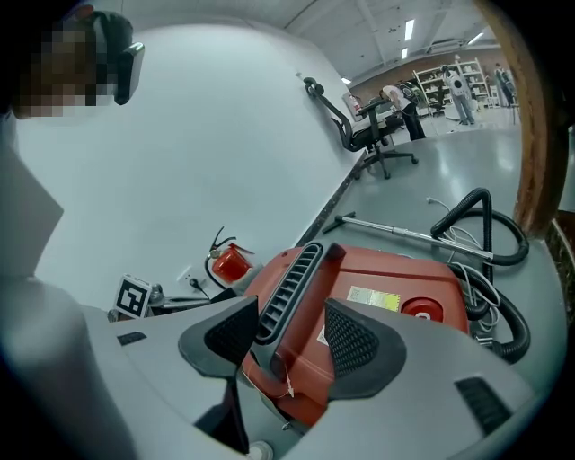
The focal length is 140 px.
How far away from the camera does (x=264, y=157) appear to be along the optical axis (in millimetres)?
732

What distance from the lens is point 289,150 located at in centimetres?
85.3

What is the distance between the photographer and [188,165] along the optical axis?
1.591ft

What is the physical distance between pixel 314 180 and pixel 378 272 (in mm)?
991

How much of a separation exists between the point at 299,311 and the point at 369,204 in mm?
1011

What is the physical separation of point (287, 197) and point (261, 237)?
30.7 cm

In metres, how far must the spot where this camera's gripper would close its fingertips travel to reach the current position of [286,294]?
0.007

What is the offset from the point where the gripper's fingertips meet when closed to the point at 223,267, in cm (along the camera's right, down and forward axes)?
(-25.1, 8.9, 37.9)

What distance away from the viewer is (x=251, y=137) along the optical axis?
674 mm

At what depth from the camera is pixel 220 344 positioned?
63mm

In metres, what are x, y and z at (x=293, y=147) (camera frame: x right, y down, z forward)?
(0.023, -0.586, 0.875)

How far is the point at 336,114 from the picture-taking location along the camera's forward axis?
95.9cm

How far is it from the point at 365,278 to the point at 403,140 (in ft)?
8.89

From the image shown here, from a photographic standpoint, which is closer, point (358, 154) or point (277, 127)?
point (277, 127)

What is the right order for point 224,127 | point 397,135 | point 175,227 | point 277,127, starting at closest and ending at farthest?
point 175,227 → point 224,127 → point 277,127 → point 397,135

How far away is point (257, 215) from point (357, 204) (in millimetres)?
776

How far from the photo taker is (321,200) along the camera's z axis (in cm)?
104.6

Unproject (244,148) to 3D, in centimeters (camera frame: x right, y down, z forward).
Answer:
(-24.5, -44.4, 65.3)

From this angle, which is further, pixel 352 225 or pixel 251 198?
pixel 352 225

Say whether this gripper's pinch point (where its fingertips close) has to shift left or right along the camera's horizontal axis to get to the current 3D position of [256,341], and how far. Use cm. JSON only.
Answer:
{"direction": "left", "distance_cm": 2.1}

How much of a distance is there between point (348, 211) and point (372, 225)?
37.4cm

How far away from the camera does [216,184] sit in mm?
570

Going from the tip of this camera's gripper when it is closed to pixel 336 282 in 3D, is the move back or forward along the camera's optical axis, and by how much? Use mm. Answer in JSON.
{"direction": "forward", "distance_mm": 29}

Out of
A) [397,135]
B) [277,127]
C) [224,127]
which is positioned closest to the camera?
[224,127]

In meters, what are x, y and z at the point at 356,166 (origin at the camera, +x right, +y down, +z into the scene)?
(0.831, -0.804, 1.521)

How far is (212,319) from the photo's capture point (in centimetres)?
6.7

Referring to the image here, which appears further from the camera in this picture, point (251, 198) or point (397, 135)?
point (397, 135)
